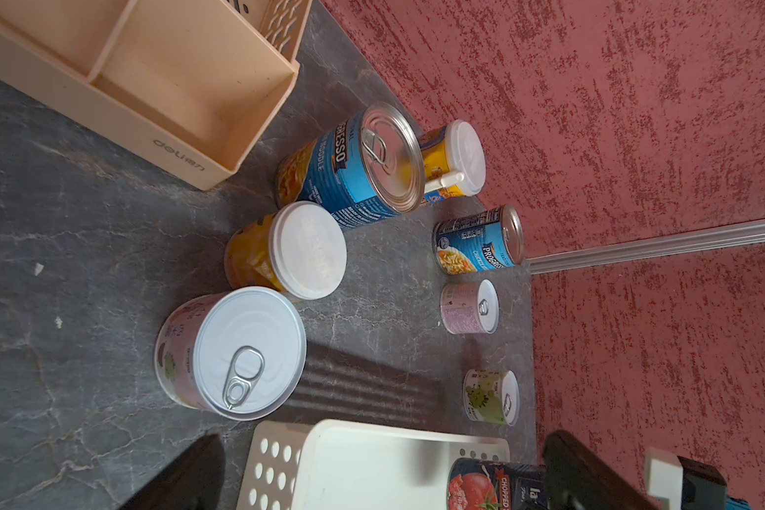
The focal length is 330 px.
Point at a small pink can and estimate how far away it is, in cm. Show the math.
Position in the image: (468, 301)
Opposite edges: (440, 307), (498, 306)
Size in the image = √((498 − 440)² + (307 − 306)²) = 58 px
Real size ≈ 9.1 cm
Depth = focal length × real size ÷ size in the image = 330 × 9.1 ÷ 58 = 51.8 cm
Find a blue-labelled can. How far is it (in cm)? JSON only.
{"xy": [355, 170], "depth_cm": 24.9}
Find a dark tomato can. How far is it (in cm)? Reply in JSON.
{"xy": [494, 490], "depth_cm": 33.1}
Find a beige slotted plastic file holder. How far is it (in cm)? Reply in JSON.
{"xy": [157, 53], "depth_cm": 22.3}
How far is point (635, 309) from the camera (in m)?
0.791
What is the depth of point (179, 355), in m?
0.192
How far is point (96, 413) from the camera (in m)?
0.191
